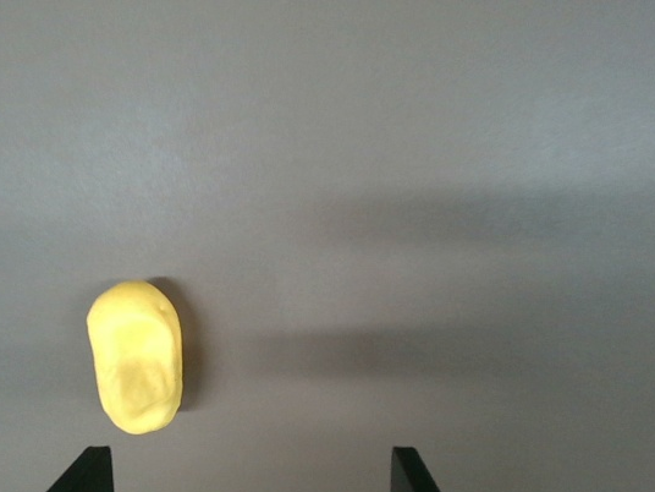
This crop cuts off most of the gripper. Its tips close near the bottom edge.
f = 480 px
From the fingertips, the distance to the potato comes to 12 centimeters.
